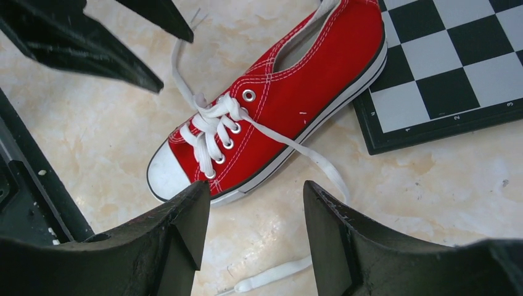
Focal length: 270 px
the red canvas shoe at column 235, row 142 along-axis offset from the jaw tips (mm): 66
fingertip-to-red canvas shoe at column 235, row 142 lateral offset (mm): left: 17
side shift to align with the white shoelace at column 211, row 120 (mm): left: 36
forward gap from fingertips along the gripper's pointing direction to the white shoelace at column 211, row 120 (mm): 78
